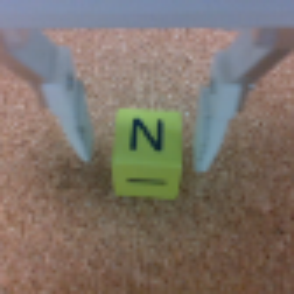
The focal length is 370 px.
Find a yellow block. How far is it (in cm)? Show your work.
Position in the image: (148, 152)
Edge pixels: (147, 110), (147, 194)
Size in the image = 194 − 110 = 84 px
True size ≈ 4.4 cm
Distance from the camera = focal length × true size / size in the image = 370 × 4.4 / 84 = 19.4 cm
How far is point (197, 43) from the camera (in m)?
0.270
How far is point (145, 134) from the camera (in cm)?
18.4
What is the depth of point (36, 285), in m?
0.176
